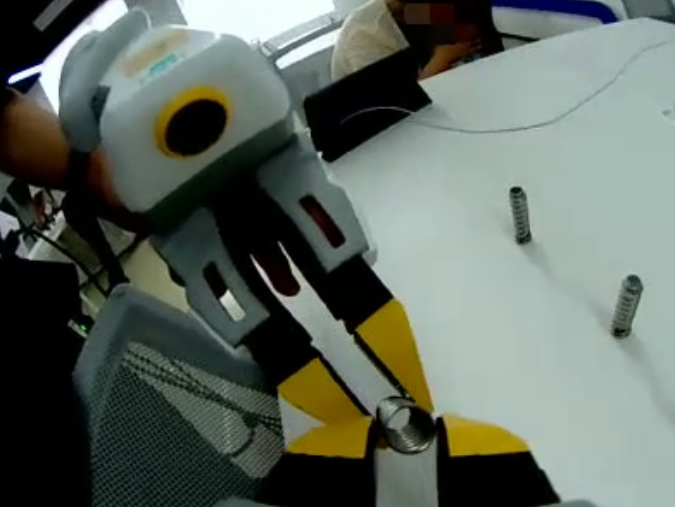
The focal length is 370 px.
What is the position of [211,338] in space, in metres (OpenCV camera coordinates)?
(-0.119, 0.078, 0.318)

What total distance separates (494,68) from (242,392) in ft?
2.433

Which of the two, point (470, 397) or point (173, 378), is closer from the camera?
point (470, 397)

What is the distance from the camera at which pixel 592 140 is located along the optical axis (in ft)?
1.162

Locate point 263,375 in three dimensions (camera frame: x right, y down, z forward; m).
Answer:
(-0.077, 0.119, 0.342)

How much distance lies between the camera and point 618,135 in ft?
1.111

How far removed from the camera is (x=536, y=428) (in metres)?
0.191

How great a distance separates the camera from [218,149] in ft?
0.406

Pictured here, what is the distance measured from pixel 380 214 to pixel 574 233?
0.224 meters

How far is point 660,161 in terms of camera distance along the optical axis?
280 millimetres

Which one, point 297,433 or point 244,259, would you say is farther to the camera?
point 297,433

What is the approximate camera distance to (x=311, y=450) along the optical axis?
8.2 centimetres

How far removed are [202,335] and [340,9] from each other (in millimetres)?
4490

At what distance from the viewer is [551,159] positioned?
364 mm

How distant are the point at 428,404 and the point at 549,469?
0.413ft

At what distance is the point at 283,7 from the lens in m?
3.505
